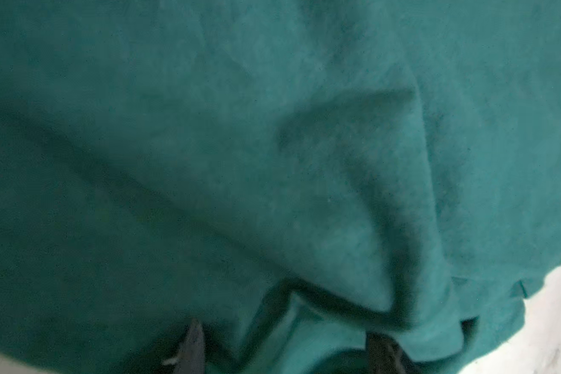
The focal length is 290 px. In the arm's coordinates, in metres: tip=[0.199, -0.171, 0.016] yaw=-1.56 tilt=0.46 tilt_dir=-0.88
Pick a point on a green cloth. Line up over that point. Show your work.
Green cloth: pixel (304, 133)
Going straight down, the gripper lands at: (277, 324)
Offset right in the image ≈ 0.008 m
Offset up in the image ≈ 0.062 m
Image right, in the arm's axes = (cos(yaw), sin(yaw)) = (cos(-1.56), sin(-1.56)) = (0.011, -1.000)
Image up, in the arm's axes = (-sin(yaw), cos(yaw)) = (1.000, 0.011)
Move = offset right * image right + offset up * image up = 0.008 * (0.011, -1.000) + 0.062 * (1.000, 0.011) = (0.062, -0.007) m
Target = tip + move = (0.199, -0.171) + (0.062, -0.007) = (0.261, -0.178) m
Length of the move = sqrt(0.062^2 + (-0.007)^2) = 0.062 m
Lined up to begin with (within 0.02 m)? 0.062 >= 0.02, so no
